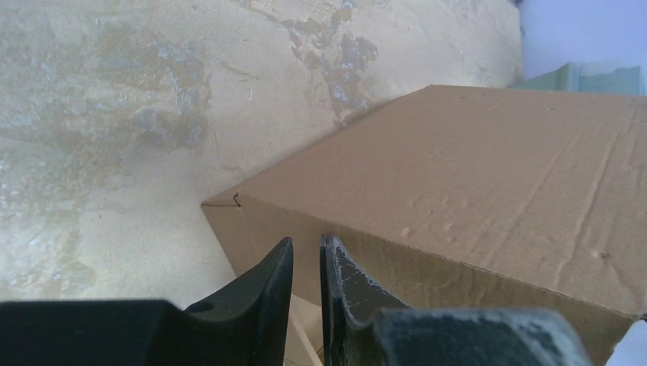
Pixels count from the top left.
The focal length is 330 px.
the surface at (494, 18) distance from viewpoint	0.618 metres.
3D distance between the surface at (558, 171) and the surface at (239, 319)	0.176 metres.
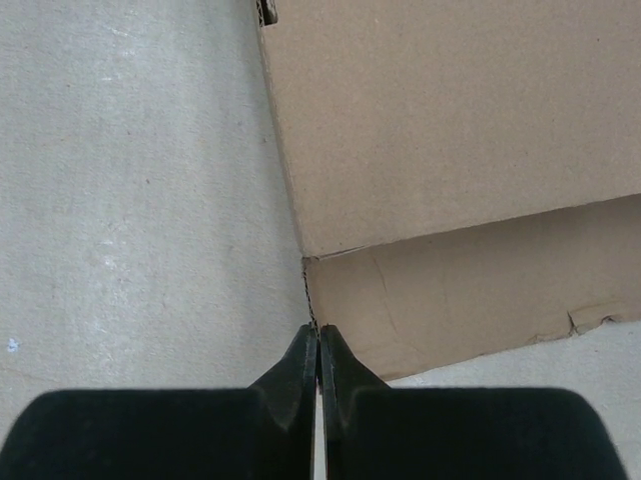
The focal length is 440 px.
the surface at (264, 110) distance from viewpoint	0.172 metres.
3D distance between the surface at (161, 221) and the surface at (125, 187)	0.019 metres.
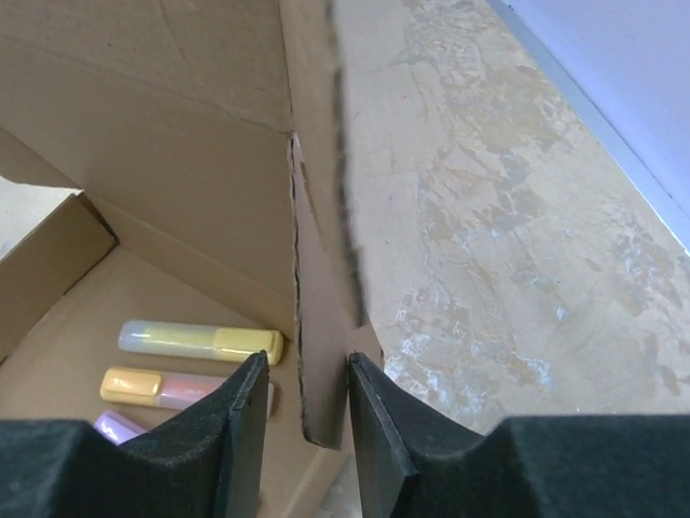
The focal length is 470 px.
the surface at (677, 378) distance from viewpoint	0.309 metres.
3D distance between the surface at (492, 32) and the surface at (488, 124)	0.139 metres.
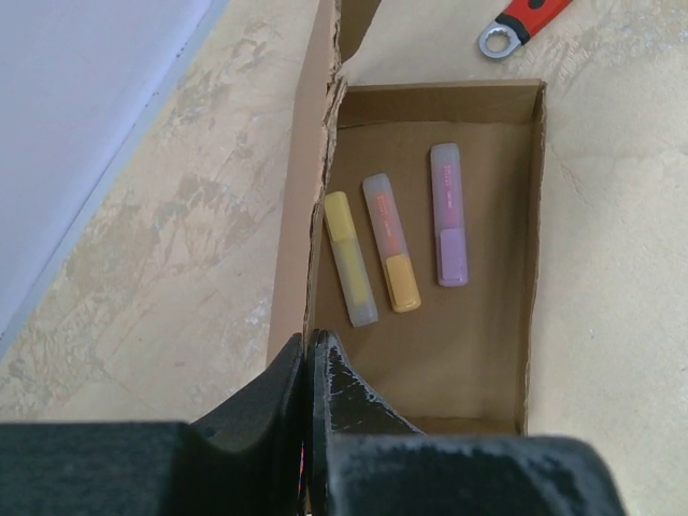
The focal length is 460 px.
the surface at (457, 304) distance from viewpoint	0.376 metres.
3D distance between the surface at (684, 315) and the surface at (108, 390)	0.510 metres.
